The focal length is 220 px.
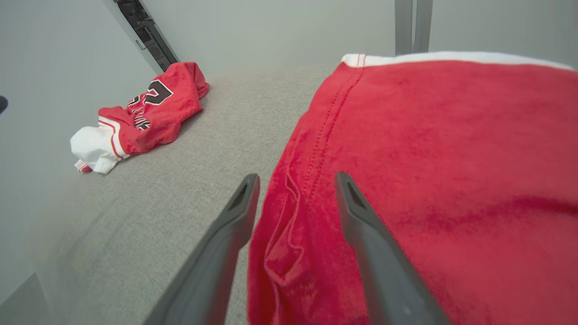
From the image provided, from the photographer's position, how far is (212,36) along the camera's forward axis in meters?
0.861

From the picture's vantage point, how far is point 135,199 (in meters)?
0.267

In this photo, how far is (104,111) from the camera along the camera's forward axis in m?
0.406

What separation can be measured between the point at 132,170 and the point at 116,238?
0.110 metres

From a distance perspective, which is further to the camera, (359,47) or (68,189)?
(359,47)

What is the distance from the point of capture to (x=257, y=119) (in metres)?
0.291

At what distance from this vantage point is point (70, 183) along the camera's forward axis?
1.248 feet

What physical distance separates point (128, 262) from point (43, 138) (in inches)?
29.72

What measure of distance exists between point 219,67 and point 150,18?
1.237 ft

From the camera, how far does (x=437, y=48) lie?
0.520 metres

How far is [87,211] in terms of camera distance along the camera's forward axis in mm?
296

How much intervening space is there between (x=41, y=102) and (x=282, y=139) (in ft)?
2.735

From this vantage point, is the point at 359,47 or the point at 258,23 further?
the point at 258,23

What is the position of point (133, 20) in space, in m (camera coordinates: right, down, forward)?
(-0.638, -0.584, 0.889)

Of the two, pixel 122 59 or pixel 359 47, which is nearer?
pixel 359 47

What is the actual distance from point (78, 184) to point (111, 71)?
1.884ft

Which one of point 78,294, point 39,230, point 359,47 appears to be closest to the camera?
point 78,294

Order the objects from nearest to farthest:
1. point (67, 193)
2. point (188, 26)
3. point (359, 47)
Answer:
point (67, 193) → point (359, 47) → point (188, 26)

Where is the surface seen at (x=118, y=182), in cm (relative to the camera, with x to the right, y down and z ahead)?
(-24.0, 2.9, 31.1)

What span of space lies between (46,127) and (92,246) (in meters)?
0.680

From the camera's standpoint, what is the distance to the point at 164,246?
20.3 cm

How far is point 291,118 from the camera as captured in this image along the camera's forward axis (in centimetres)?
26.6

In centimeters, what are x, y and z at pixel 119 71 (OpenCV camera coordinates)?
(-59.0, -31.6, 76.3)
